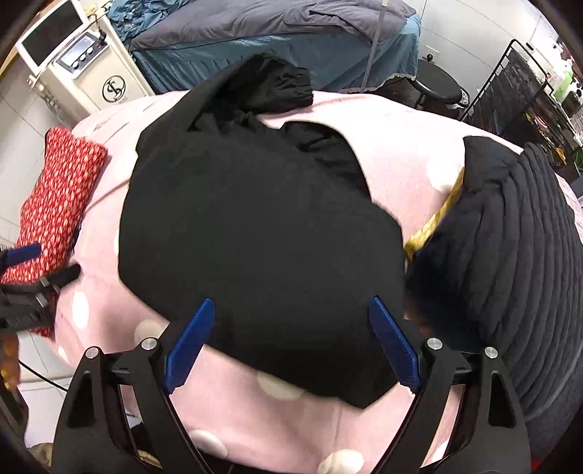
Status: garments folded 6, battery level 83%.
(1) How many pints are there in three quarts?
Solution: 6 pints
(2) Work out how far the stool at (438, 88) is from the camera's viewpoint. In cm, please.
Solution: 71.1 cm.
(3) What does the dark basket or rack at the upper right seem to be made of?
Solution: Metal wire
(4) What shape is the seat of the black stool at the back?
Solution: Round
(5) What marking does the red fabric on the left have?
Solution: It is covered in small white dots.
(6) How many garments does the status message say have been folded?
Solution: 6 garments
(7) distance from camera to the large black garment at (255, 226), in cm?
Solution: 17.8 cm.
